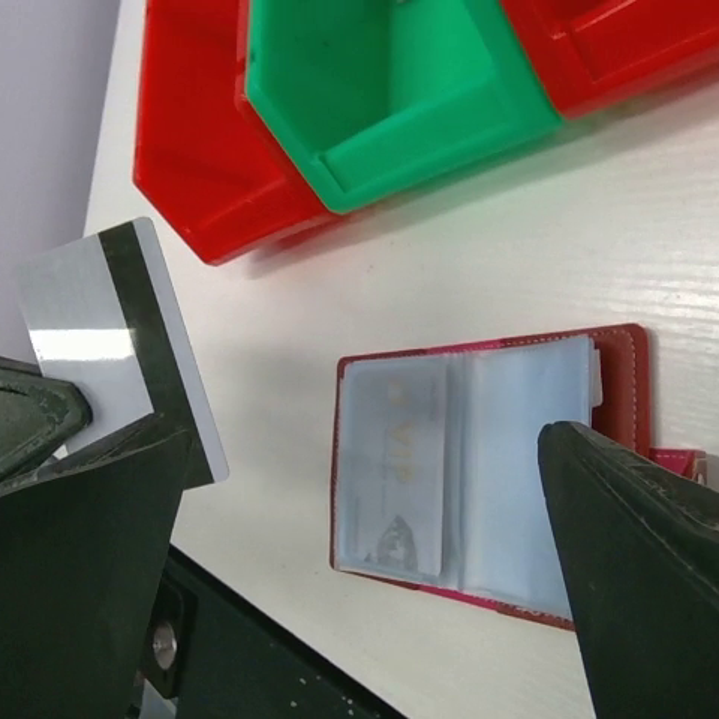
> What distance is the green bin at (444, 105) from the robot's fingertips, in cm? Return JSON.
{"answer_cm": 14.4}
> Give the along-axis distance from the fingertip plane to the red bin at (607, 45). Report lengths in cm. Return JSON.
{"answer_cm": 11.8}
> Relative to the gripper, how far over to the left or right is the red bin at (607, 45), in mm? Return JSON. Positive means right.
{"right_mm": 75}
